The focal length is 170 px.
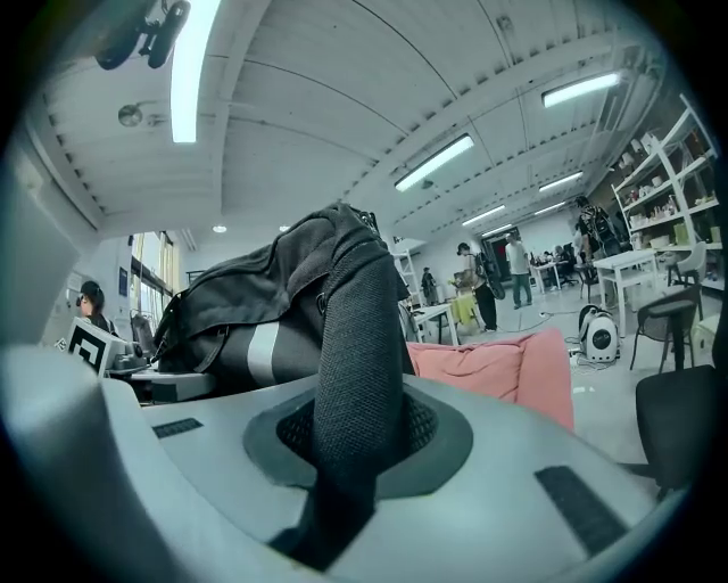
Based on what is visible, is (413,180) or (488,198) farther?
(488,198)

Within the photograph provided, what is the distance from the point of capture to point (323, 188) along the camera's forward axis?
2.52 metres

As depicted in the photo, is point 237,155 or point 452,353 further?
point 237,155

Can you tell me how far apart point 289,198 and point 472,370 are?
10.383 feet

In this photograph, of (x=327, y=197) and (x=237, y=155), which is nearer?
(x=237, y=155)

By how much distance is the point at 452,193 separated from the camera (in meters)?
3.40

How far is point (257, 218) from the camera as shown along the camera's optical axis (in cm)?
254.6

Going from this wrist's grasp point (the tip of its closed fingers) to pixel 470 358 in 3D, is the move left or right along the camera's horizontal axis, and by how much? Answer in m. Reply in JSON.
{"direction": "right", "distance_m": 0.387}

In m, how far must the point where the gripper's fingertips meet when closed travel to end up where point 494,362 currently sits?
0.58

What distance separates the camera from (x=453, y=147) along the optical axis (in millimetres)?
1598

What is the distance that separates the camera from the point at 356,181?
255.2cm

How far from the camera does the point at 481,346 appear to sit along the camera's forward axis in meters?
0.54

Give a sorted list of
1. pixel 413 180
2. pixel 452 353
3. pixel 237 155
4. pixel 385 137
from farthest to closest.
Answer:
pixel 413 180 → pixel 385 137 → pixel 237 155 → pixel 452 353

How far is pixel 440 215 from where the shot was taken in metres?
4.51

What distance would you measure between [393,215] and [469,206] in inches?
92.86

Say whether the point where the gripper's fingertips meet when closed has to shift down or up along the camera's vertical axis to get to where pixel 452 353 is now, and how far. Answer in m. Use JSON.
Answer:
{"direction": "down", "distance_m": 0.187}

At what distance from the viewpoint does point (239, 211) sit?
227.3cm

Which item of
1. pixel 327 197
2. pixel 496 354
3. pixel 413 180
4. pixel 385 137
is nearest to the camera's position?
pixel 496 354

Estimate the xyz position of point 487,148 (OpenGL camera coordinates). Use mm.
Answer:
(2051, 2377, -2008)

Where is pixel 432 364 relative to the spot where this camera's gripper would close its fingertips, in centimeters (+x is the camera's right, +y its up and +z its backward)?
(27.3, -23.6, -50.9)

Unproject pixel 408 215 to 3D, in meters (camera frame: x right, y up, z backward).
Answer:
(1.158, 1.959, -4.204)

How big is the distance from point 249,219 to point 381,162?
7.471 ft

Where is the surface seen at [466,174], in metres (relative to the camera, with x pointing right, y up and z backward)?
(2.051, 2.327, -2.763)

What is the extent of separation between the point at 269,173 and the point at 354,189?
139.0cm

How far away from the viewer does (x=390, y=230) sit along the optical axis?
463.7cm

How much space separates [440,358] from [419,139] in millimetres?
2457

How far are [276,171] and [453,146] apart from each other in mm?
2261
